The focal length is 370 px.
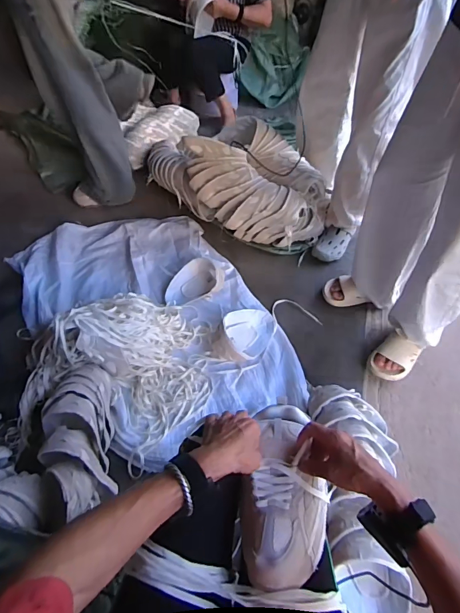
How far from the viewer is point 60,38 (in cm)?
115.6

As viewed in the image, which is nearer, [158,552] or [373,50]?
[158,552]

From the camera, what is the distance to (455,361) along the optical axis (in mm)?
1214

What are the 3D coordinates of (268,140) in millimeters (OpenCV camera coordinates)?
(152, -654, 1465)

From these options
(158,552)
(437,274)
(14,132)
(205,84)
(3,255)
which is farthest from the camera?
(14,132)

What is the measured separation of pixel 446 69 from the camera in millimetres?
781

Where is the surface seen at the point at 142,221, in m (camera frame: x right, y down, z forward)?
(-0.377, -0.369, 1.606)

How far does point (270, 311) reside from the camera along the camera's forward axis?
1.364 metres

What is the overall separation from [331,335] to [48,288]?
106.9cm

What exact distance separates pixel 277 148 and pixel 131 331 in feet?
3.000

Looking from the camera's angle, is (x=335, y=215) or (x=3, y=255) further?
(x=3, y=255)

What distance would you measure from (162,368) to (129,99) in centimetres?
111.7

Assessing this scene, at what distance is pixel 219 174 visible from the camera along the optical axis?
1.426m

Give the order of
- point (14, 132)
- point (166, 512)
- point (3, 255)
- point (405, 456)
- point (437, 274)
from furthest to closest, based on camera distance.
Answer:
point (14, 132)
point (3, 255)
point (405, 456)
point (437, 274)
point (166, 512)

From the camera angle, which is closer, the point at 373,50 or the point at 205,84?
the point at 373,50

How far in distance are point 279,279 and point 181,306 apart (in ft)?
1.402

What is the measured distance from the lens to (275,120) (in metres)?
2.183

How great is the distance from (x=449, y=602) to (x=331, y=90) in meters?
1.387

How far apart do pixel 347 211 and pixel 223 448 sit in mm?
1175

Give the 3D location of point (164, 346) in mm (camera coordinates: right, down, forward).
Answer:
(-213, 129, 1208)

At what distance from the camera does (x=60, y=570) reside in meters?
0.317

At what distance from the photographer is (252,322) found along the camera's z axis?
50.52 inches

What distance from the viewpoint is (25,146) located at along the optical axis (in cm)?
227.0
